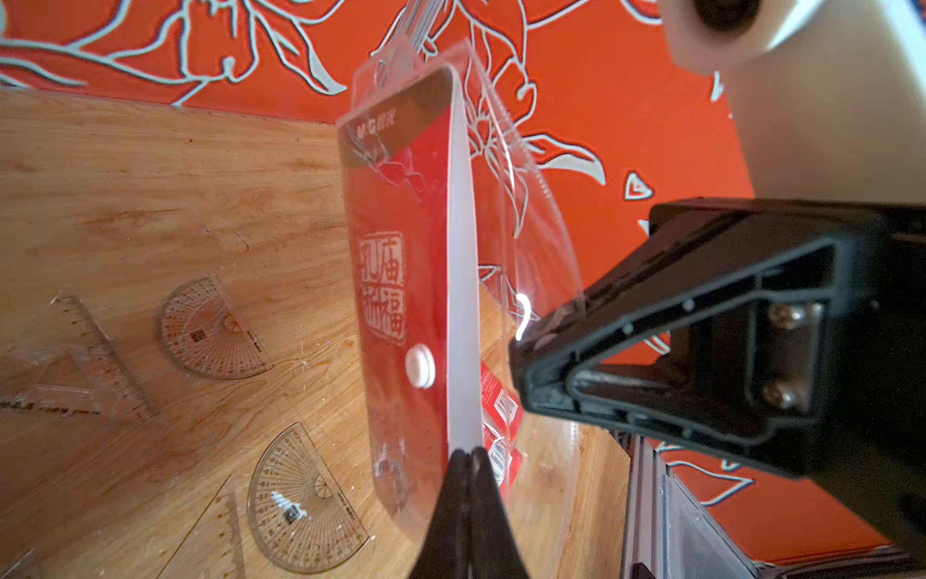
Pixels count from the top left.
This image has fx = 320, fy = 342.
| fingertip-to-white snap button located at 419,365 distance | 0.031 m |
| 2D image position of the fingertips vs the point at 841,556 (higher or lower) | higher |
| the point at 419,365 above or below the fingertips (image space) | above |
